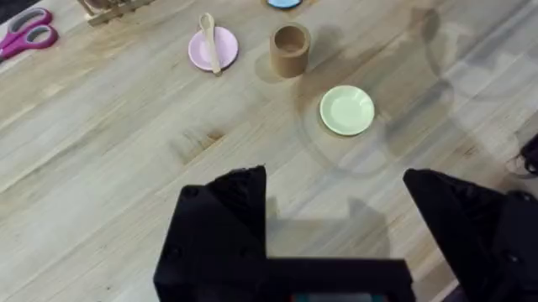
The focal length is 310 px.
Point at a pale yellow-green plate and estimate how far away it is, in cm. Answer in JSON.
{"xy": [346, 109], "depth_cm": 46.1}
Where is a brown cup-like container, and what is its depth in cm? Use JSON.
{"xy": [289, 50], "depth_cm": 46.6}
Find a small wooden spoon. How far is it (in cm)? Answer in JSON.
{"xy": [212, 46], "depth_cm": 48.9}
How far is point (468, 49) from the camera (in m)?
0.486
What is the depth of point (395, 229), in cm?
41.7
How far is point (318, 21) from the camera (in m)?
0.508
